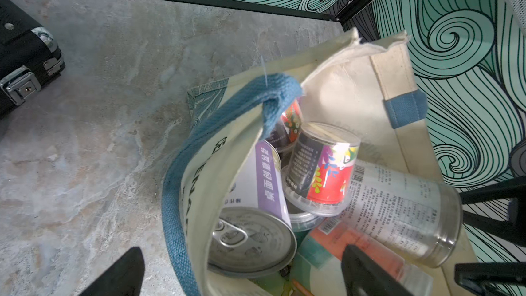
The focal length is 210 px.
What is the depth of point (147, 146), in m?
0.273
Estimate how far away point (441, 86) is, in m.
0.540
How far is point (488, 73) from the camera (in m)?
0.473
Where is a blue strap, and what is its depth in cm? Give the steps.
Position in the image: (407, 107)
Edge pixels: (403, 94), (413, 122)
Size in the image = sqrt((413 - 403)^2 + (122 - 94)^2) = 30 px
True size ≈ 3.8 cm
Distance = focal length * true size / size in the image = 210 * 3.8 / 30 = 26.6 cm
